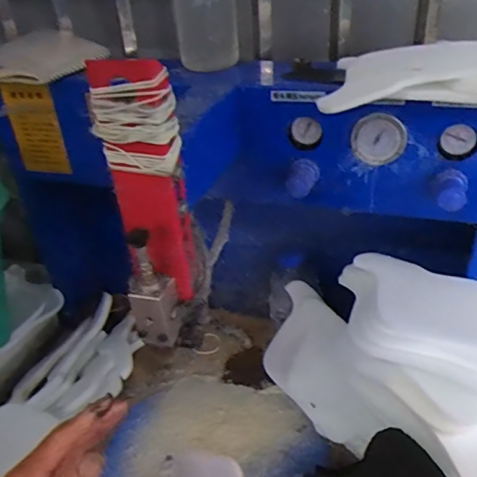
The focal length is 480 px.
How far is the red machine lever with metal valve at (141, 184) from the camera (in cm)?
43.3
